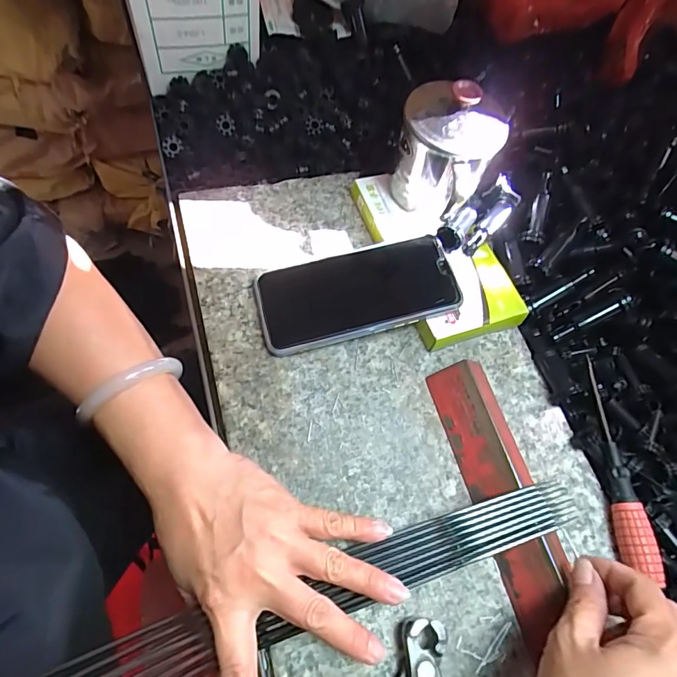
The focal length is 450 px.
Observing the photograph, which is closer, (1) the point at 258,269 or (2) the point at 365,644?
(2) the point at 365,644

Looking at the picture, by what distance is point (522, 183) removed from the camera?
430 mm

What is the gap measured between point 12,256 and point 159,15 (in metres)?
0.287

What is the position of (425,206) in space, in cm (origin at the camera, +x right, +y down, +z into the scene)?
(7.9, -11.9, 40.5)

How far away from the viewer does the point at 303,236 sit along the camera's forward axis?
1.339ft

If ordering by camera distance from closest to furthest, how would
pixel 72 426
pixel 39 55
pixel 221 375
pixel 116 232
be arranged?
pixel 221 375 < pixel 72 426 < pixel 39 55 < pixel 116 232

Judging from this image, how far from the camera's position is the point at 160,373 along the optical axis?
11.47 inches

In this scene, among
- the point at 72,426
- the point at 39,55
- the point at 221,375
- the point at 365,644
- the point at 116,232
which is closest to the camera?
the point at 365,644

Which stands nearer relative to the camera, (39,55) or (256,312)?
(256,312)

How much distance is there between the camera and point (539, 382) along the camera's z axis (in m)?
0.370

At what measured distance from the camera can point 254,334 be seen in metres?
0.354

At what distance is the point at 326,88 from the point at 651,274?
36.0 cm

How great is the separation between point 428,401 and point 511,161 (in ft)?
0.840

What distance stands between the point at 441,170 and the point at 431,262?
7.6 centimetres

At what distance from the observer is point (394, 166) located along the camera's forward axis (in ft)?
1.362

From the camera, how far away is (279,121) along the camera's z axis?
1.546 feet

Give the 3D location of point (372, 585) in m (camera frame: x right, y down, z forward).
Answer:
(0.020, 0.145, 0.264)

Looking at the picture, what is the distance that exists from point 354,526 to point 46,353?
22.0cm

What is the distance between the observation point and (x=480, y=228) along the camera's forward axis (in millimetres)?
387

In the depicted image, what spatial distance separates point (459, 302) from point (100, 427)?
10.51 inches

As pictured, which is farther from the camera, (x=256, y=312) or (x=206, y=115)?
(x=206, y=115)

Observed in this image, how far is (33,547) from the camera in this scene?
23.5cm

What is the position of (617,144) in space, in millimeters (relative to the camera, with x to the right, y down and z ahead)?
(273, -190, 439)
